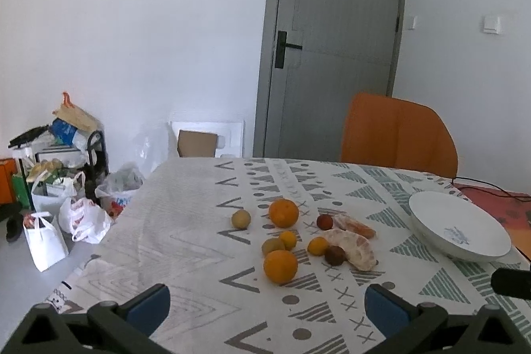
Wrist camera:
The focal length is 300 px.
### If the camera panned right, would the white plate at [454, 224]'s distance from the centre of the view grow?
no

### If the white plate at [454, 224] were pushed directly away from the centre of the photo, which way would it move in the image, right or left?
right

